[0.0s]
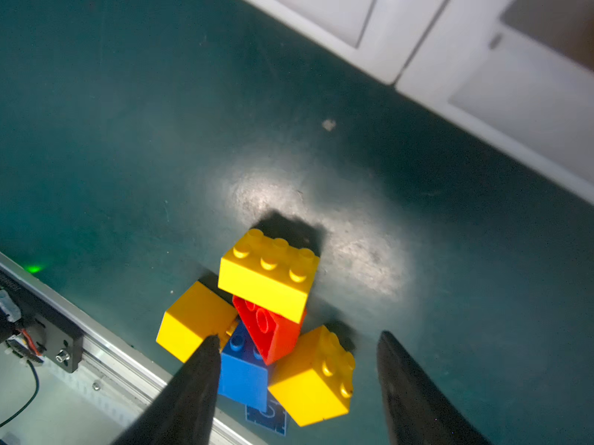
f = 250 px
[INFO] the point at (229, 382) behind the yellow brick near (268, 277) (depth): 43 mm
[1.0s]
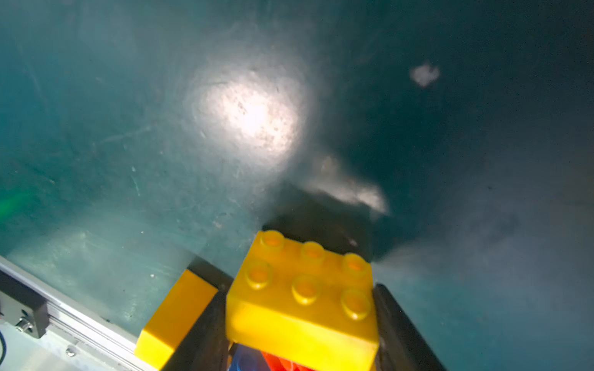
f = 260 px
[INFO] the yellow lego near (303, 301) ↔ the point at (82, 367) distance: 340 mm
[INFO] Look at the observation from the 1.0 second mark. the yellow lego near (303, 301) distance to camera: 88 mm
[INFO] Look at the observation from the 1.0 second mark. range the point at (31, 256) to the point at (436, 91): 273 mm
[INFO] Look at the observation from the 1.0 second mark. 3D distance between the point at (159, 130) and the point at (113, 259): 107 mm
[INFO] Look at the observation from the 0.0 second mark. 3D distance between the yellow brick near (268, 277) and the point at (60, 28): 186 mm
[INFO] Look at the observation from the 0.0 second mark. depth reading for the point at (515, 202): 113 mm
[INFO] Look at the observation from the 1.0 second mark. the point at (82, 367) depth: 292 mm
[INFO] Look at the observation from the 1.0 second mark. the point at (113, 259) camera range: 163 mm
